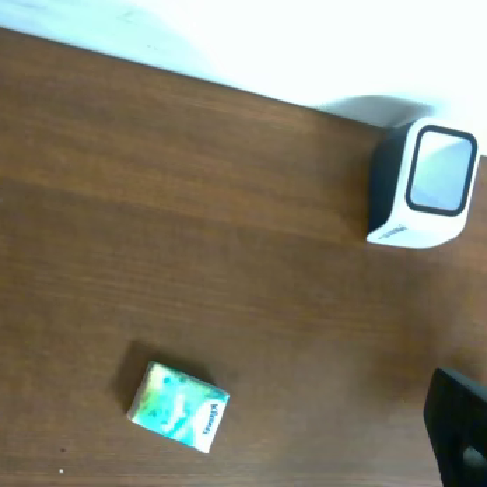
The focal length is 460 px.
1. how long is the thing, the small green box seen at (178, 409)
7.5 centimetres
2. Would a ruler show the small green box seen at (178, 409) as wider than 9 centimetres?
nope
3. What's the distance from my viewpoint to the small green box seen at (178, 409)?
38.8 centimetres
